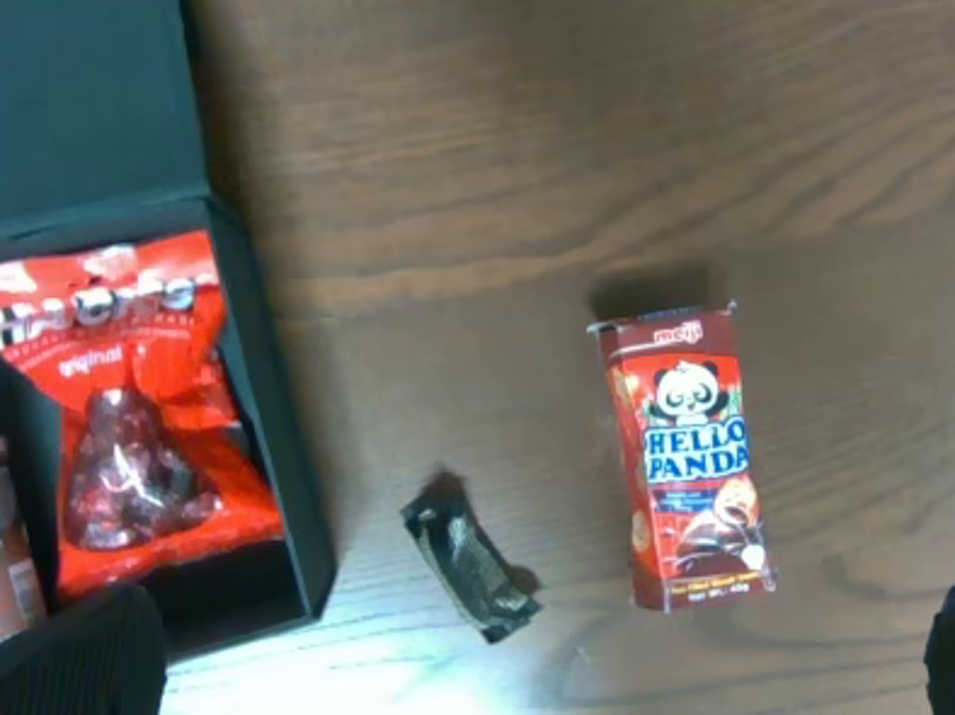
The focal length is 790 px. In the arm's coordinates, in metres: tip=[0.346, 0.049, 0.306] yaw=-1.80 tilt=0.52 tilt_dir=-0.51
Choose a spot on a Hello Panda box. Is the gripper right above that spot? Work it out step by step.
Hello Panda box: at (672, 355)
Where the gripper would land: (448, 474)
Error right in the picture ≈ 0.103 m
Error up in the picture ≈ 0.059 m
Picture right, in the arm's axes = (cos(yaw), sin(yaw)) = (cos(-1.80), sin(-1.80)) = (-0.227, -0.974)
Picture up, in the arm's axes = (-sin(yaw), cos(yaw)) = (0.974, -0.227)
Move = error right × picture right + error up × picture up = 0.103 × (-0.227, -0.974) + 0.059 × (0.974, -0.227) = (0.034, -0.114) m
New position = tip + move = (0.346, 0.049) + (0.034, -0.114) = (0.380, -0.065) m
Length of the move = √(0.034² + (-0.114)²) = 0.119 m
Lined up (within 0.02 m)? 0.119 ≥ 0.02, so no
